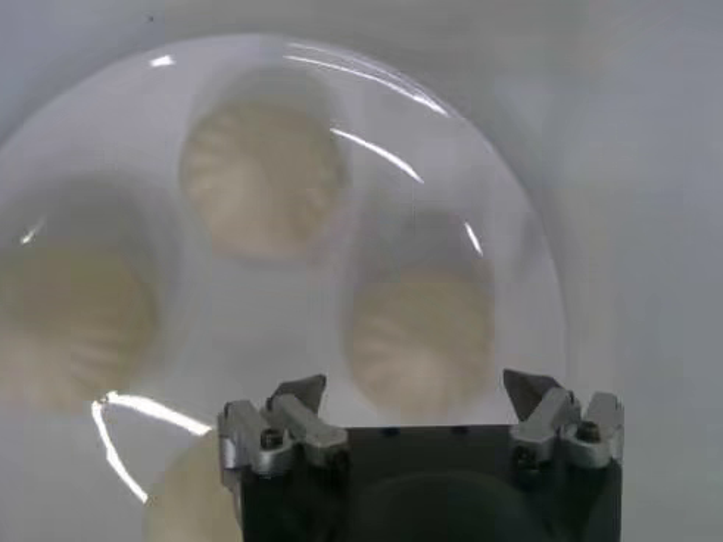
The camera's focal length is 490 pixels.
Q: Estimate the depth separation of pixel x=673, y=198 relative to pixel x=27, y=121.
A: 39 mm.
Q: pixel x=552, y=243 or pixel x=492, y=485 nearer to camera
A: Pixel x=492, y=485.
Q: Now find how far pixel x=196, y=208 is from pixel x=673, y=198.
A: 285 mm.
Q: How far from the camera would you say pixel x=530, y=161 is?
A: 287 mm.
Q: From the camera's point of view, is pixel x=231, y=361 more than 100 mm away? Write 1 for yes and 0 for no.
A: 1
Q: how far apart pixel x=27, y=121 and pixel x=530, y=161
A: 267 mm.
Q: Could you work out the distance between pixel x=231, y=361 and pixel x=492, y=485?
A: 174 mm.
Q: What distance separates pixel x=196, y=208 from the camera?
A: 269 mm.
